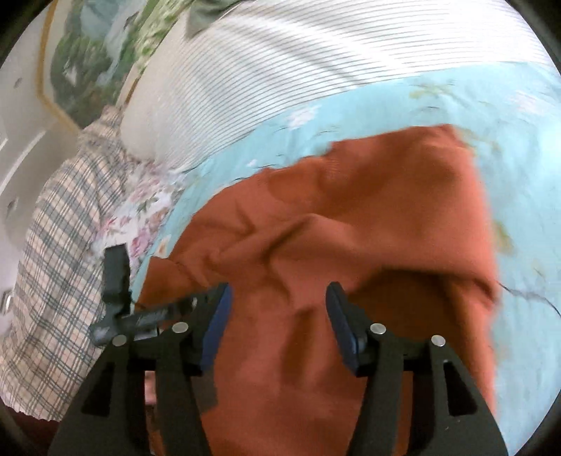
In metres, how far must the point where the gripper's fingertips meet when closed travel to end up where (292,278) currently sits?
0.06

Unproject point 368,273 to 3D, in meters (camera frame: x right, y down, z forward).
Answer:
(0.071, 0.033, 0.155)

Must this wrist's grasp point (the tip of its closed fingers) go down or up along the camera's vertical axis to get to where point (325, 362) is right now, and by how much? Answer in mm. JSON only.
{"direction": "down", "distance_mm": 60}

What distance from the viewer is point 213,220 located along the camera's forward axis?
337 millimetres

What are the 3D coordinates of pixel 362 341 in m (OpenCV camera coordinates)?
(0.031, 0.041, 0.068)

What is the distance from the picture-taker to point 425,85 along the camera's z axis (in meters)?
0.20

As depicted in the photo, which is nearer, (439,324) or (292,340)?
(439,324)

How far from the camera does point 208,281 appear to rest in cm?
26.2

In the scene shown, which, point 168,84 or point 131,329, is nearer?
point 131,329

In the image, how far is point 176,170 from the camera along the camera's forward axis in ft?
2.13

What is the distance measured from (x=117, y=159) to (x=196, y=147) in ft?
1.32

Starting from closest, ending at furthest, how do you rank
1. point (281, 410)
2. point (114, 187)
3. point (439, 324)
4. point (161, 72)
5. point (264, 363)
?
point (439, 324)
point (281, 410)
point (264, 363)
point (161, 72)
point (114, 187)

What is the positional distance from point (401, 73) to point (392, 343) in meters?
0.39

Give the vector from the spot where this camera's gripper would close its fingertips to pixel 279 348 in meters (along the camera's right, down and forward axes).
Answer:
(0.001, 0.062, 0.032)

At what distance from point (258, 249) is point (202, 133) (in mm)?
407

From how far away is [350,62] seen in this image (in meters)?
0.27

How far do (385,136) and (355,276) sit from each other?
0.494 feet

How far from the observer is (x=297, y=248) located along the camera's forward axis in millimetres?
200

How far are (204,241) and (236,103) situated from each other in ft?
0.98

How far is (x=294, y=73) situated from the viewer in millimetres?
316

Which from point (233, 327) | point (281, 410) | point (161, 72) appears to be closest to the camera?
point (281, 410)

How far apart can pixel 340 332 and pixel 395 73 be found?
1.290 ft

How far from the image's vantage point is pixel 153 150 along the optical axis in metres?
0.59

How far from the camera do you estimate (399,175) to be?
170 mm

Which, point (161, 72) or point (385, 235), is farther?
point (161, 72)

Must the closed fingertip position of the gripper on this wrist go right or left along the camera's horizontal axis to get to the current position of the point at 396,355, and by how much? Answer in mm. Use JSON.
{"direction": "right", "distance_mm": 39}

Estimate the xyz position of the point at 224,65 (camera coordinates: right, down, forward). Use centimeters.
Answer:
(-10.3, -32.3, 32.1)
